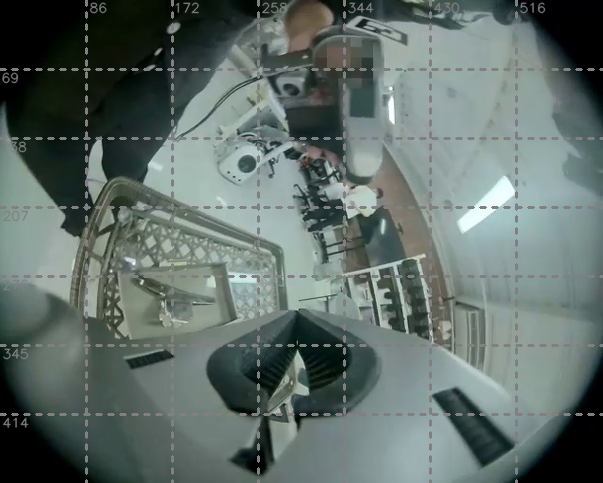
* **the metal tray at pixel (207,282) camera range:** 0.33 m
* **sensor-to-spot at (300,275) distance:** 2.12 m
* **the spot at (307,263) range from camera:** 2.49 m
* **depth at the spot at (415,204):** 2.79 m
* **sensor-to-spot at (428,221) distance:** 2.56 m
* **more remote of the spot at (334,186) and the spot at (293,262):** The spot at (334,186)
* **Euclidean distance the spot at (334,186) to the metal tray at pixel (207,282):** 2.71 m
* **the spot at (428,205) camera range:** 2.61 m
